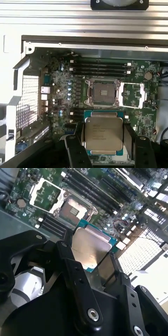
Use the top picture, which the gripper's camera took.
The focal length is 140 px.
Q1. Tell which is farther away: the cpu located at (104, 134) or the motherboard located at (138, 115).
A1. motherboard

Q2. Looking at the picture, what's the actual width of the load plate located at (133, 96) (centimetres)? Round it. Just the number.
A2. 7

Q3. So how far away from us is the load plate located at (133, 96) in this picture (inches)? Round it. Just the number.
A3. 15

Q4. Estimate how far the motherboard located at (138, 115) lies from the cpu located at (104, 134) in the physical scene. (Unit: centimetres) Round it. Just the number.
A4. 24

